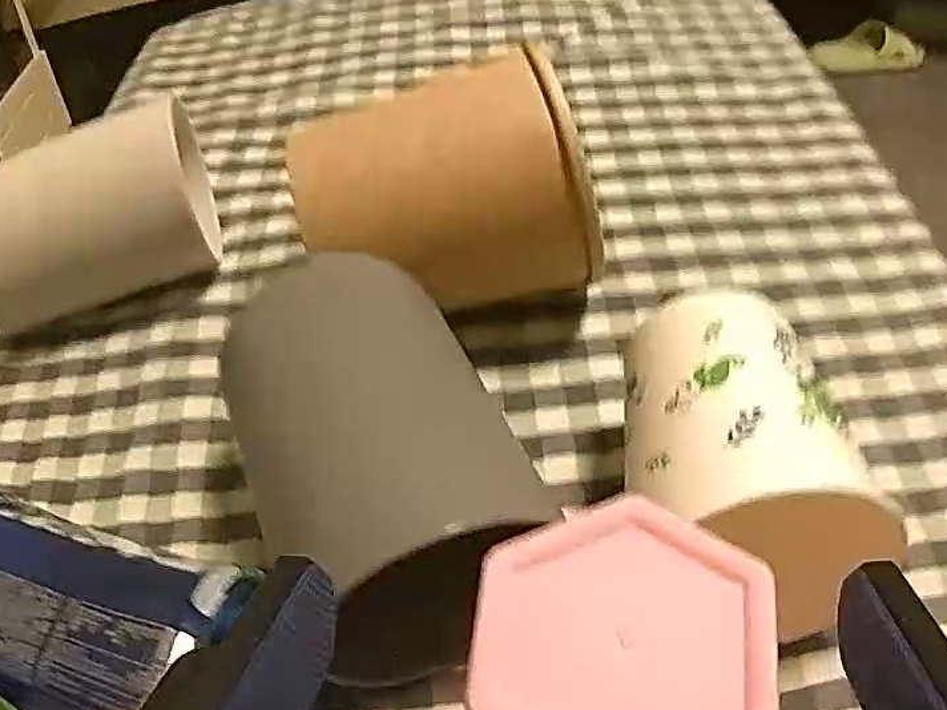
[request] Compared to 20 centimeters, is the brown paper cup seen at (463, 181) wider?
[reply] No.
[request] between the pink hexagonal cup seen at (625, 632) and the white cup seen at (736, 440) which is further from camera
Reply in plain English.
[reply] Of the pink hexagonal cup seen at (625, 632) and the white cup seen at (736, 440), the more remote from the camera is the white cup.
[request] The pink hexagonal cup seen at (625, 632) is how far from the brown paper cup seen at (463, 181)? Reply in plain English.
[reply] The actual distance between the brown paper cup seen at (463, 181) and the pink hexagonal cup seen at (625, 632) is close to 15.1 centimeters.
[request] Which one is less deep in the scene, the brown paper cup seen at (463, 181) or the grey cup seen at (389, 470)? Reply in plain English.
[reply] Between the brown paper cup seen at (463, 181) and the grey cup seen at (389, 470), the one more in the foreground is the grey cup.
